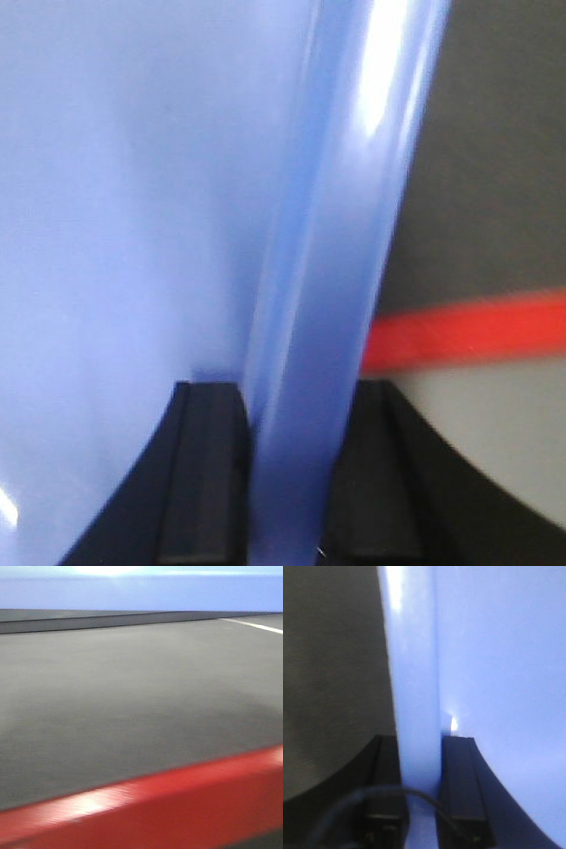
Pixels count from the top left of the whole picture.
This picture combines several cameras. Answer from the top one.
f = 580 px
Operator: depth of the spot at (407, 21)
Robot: 3.3 inches
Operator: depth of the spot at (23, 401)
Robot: 5.8 inches
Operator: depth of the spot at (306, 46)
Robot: 5.2 inches
